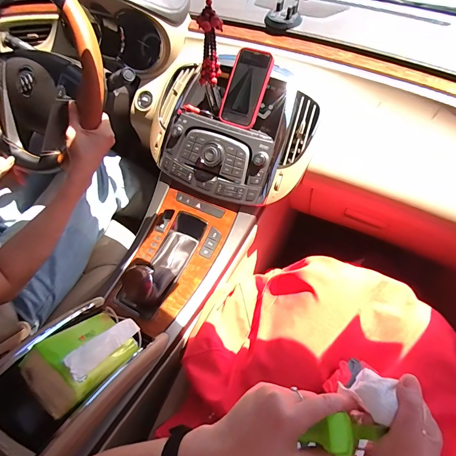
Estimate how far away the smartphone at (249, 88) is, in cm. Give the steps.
Opposite edges: (258, 50), (233, 125)
True size parallel to the image plane ≈ 16.4 cm
Size in pixels = √((258 − 233)² + (125 − 50)²) = 79 px
Focal length ≈ 320 px
Depth = focal length × true size ÷ size in pixels = 320 × 16.4 ÷ 79 = 66.4 cm
